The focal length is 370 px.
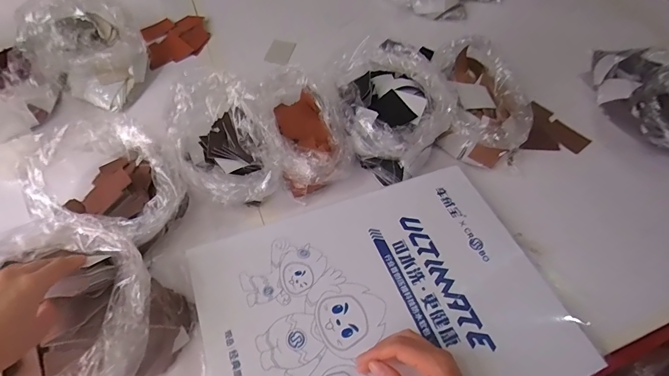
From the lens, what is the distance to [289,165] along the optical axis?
53.4cm

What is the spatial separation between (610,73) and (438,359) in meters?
0.615

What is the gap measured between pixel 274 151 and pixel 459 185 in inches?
10.72

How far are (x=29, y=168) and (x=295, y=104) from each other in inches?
15.14

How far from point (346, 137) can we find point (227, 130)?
181 mm

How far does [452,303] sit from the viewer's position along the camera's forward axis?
448mm

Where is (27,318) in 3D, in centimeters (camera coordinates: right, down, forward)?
(-26.4, 11.3, 31.9)

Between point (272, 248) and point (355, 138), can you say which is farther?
point (355, 138)

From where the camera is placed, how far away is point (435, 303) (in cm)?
44.8

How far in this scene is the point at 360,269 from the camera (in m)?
0.471

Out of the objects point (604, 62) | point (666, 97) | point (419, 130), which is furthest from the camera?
point (604, 62)

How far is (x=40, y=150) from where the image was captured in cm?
48.0

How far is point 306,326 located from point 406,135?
0.941 ft

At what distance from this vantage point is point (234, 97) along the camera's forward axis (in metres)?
0.554

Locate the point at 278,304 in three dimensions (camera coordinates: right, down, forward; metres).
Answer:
(-0.067, 0.139, 0.443)

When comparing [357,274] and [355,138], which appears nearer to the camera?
[357,274]

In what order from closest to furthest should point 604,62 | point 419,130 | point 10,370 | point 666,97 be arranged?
point 10,370 < point 419,130 < point 666,97 < point 604,62

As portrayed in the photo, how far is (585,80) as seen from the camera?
2.319 ft

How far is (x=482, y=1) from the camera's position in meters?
0.881

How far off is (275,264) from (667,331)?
524 millimetres

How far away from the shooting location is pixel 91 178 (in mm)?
560

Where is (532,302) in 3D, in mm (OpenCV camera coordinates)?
(240, 139, 450)

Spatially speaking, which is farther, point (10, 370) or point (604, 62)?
point (604, 62)
